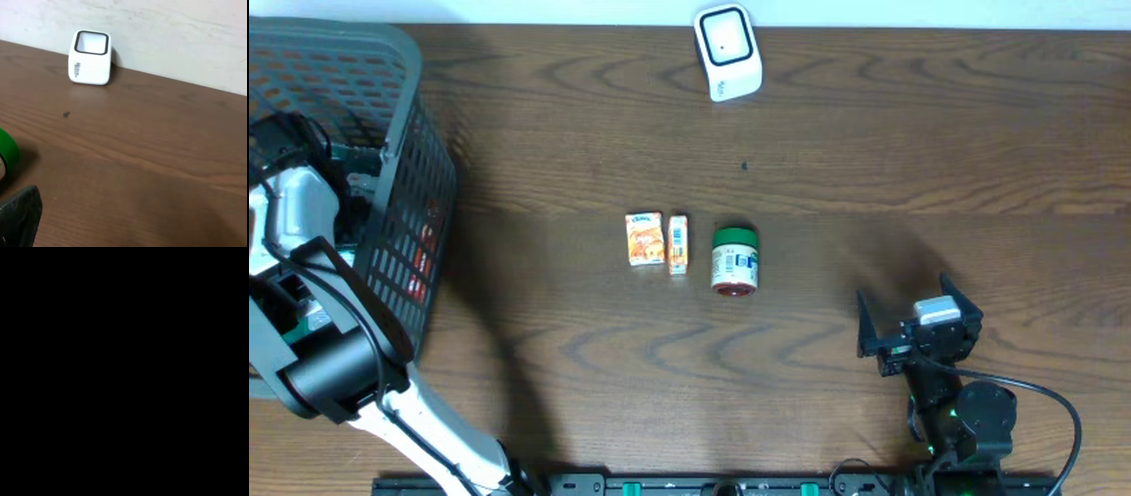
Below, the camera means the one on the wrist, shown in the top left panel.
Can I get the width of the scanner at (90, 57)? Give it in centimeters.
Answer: It's about 8.9 cm across.
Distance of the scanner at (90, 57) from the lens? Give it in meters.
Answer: Depth: 0.470 m.
